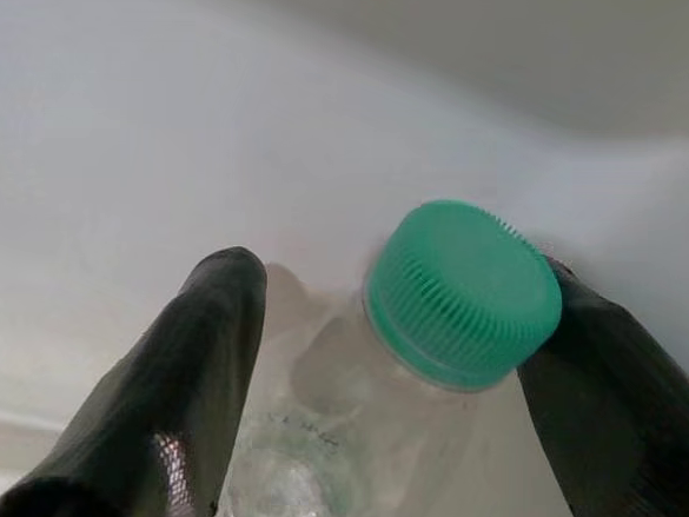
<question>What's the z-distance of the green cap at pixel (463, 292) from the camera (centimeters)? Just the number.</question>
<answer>7.0</answer>
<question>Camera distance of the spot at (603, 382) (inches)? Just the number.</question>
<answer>2.9</answer>
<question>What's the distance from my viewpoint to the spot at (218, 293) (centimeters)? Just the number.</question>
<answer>7.2</answer>
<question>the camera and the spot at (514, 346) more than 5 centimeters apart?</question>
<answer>Yes.</answer>
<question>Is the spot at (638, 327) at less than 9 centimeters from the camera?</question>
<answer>Yes.</answer>
